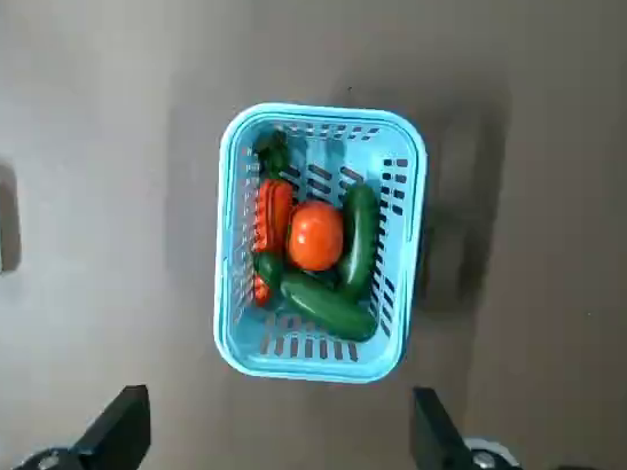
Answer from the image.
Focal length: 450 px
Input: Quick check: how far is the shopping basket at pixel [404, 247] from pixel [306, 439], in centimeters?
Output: About 35.8cm.
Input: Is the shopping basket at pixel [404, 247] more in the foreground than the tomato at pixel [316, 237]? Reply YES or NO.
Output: YES.
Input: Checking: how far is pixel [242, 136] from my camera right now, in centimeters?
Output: About 43.5cm.
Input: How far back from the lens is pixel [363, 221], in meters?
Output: About 0.542m.
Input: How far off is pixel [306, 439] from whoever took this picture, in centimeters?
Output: About 63.7cm.
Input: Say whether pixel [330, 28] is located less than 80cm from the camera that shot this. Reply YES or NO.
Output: YES.
